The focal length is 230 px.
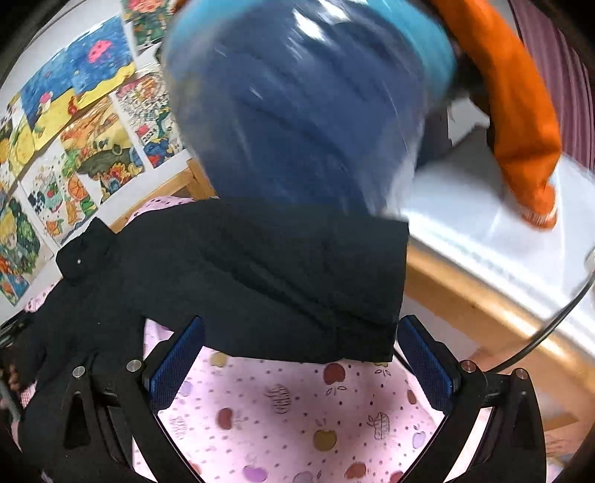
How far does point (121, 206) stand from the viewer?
0.679 meters

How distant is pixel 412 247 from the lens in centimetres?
19.4

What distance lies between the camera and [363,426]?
12.1 cm

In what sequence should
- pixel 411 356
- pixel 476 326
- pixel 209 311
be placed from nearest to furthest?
pixel 411 356 → pixel 476 326 → pixel 209 311

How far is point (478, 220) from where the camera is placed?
0.177 m

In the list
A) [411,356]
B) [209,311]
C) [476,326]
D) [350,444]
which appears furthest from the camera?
[209,311]

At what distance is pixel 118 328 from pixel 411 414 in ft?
1.212

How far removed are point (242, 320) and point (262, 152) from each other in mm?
142

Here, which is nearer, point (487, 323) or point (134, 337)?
point (487, 323)

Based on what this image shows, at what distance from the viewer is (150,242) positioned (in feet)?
1.031

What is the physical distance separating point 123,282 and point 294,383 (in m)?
0.292

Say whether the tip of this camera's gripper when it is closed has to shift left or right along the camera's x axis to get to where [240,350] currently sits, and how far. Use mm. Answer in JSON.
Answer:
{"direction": "left", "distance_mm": 52}

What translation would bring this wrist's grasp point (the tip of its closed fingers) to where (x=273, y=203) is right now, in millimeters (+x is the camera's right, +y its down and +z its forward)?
(-17, -66, 8)

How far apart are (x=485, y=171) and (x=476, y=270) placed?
0.184 m

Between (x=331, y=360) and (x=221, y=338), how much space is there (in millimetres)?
104

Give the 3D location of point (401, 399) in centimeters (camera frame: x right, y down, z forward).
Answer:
(7.5, 10.8, 12.9)

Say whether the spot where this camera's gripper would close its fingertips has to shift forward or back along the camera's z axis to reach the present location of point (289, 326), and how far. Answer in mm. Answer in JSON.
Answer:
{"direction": "forward", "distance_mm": 47}

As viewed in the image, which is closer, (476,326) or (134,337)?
(476,326)

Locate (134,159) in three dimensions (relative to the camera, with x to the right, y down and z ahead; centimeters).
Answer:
(-60.8, -33.8, 63.6)

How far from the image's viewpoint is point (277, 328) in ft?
0.589

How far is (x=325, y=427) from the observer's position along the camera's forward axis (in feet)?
0.416

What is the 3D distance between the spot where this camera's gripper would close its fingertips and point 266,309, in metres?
0.068

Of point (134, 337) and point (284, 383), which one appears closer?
point (284, 383)

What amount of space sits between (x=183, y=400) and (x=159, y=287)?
0.149 m

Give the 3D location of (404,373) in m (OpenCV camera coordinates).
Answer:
(0.080, 0.093, 0.144)

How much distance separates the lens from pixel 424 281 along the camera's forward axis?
179 mm

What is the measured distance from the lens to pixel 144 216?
1.443 feet
